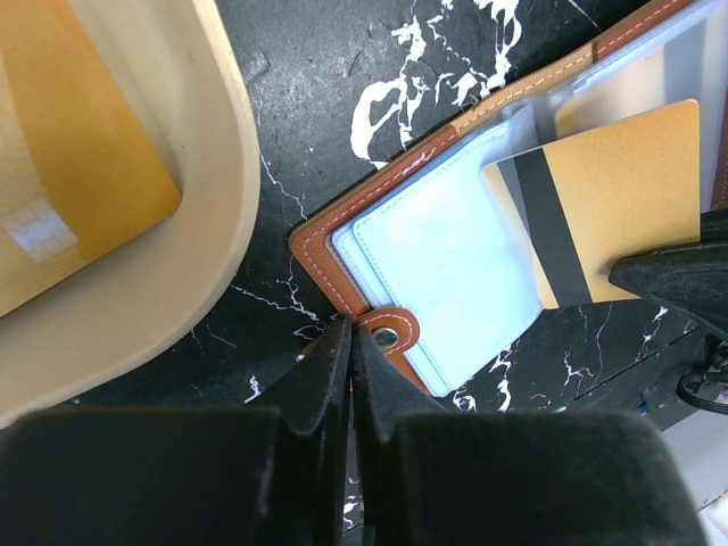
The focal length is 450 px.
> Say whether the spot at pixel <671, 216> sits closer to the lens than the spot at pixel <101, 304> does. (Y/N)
N.
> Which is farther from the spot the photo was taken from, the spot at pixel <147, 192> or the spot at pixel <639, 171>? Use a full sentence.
From the camera's viewpoint, the farther of the spot at pixel <147, 192> and the spot at pixel <639, 171> is the spot at pixel <639, 171>.
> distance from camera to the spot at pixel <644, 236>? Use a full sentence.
The range from the camera to the spot at pixel <644, 236> is 0.143 m.
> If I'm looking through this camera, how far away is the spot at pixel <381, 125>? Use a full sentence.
Along the camera's viewing axis, the spot at pixel <381, 125> is 0.119 m out.
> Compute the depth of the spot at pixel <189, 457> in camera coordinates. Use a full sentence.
The distance from the camera to the spot at pixel <189, 457> comes out to 0.032 m.
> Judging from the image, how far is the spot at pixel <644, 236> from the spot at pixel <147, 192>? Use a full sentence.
The segment joining the spot at pixel <644, 236> and the spot at pixel <147, 192> has a length of 0.146 m.
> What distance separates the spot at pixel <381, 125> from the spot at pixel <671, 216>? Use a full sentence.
Measured in 3D, the distance from the spot at pixel <381, 125> to the spot at pixel <671, 216> is 0.094 m.
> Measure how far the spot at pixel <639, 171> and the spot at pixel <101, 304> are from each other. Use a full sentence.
As the crow flies, the spot at pixel <639, 171> to the spot at pixel <101, 304> is 0.140 m.
